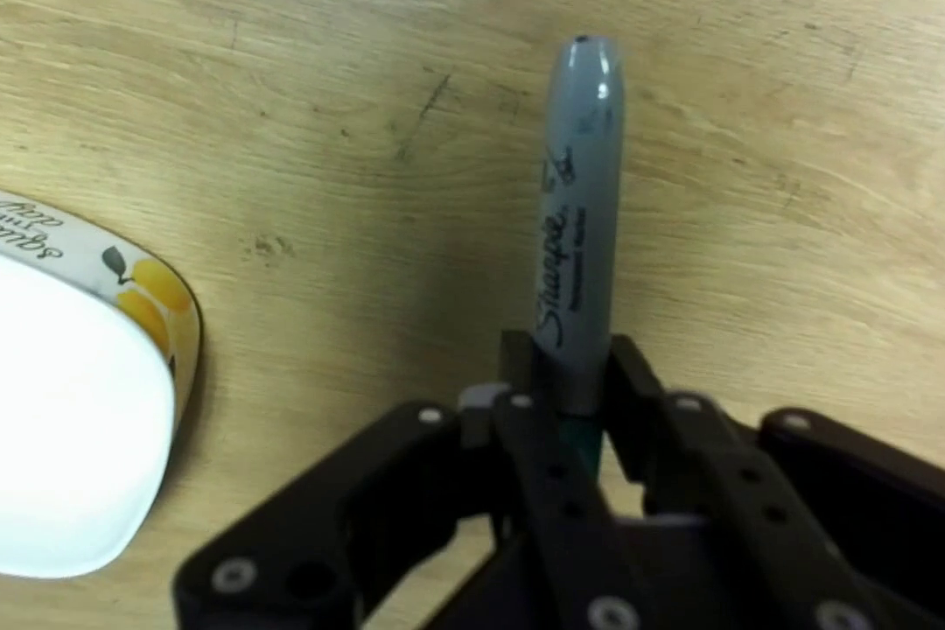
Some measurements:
Identify the one closer to the camera: the gray marker seen at 584,201 or the white bowl seen at 14,386. Answer: The gray marker is the nearer one.
How much length does the gray marker seen at 584,201 have? Answer: That's around 8.5 cm.
I'm about to grab the gray marker seen at 584,201. How wide is it? Answer: Around 1.6 cm, I'd say.
